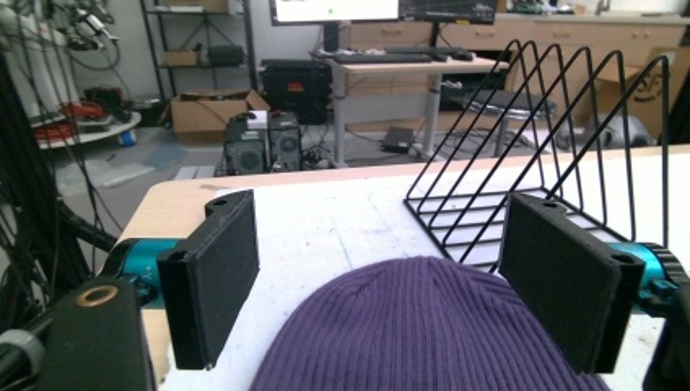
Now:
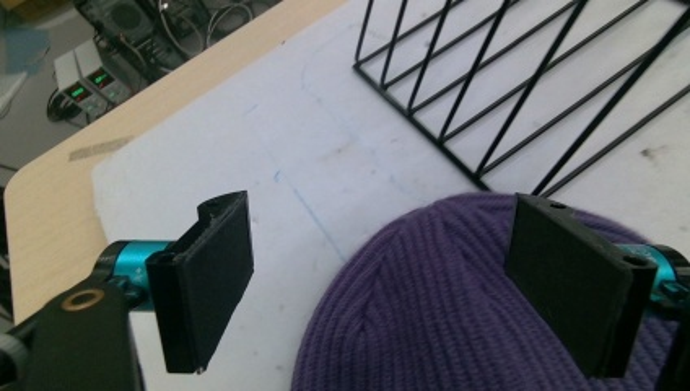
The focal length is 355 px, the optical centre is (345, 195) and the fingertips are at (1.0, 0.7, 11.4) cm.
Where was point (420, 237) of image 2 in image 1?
[411, 266]
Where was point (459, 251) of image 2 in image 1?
[432, 279]
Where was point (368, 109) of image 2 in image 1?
[404, 220]
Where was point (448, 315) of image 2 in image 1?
[415, 313]
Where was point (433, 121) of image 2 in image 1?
[440, 236]
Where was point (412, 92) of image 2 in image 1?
[429, 220]
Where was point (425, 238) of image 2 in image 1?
[414, 267]
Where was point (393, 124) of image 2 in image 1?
[416, 231]
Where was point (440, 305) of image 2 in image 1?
[411, 305]
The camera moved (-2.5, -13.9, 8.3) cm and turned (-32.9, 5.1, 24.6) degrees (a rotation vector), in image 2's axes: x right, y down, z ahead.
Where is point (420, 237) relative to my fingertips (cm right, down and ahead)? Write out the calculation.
Match in image 1: (411, 266)
Lens distortion: small
Without the rotation = (411, 266) rotated by (32.9, -5.1, -24.6) degrees = (361, 31)
Parallax in y = 31 - 237 = -206 px
Pixels from centre = 31 - 195 = -164 px
Depth = (focal length × move down - pixels from centre × move ahead) / parallax = (355 × (-13.9) - (-164) × 8.3) / (-206) = (-4934.5 - (-1361.2)) / (-206) = -3573.3 / (-206) = 17.3 cm
Right of the camera = (x - centre x) × depth / focal length = (420 - 345) × 17.3 / 355 = 3.7 cm
Down from the camera = (y - centre y) × depth / focal length = (237 - 195) × 17.3 / 355 = 2.0 cm
Offset = (right, down, depth) - fingertips = (3.7, 2.0, 17.3) - (1.0, 0.7, 11.4) = (2.7, 1.3, 5.9) cm
Is that point where the fingertips would close? no
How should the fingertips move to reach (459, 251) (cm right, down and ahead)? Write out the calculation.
Match in image 1: (432, 279)
Lens distortion: small
Without the rotation = (432, 279) rotated by (32.9, -5.1, -24.6) degrees = (386, 35)
Parallax in y = 35 - 251 = -216 px
Pixels from centre = 35 - 195 = -160 px
Depth = (focal length × move down - pixels from centre × move ahead) / parallax = (355 × (-13.9) - (-160) × 8.3) / (-216) = (-4934.5 - (-1328)) / (-216) = -3606.5 / (-216) = 16.7 cm
Right of the camera = (x - centre x) × depth / focal length = (459 - 345) × 16.7 / 355 = 5.4 cm
Down from the camera = (y - centre y) × depth / focal length = (251 - 195) × 16.7 / 355 = 2.6 cm
Offset = (right, down, depth) - fingertips = (5.4, 2.6, 16.7) - (1.0, 0.7, 11.4) = (4.4, 1.9, 5.3) cm
Is that point where the fingertips would close? no
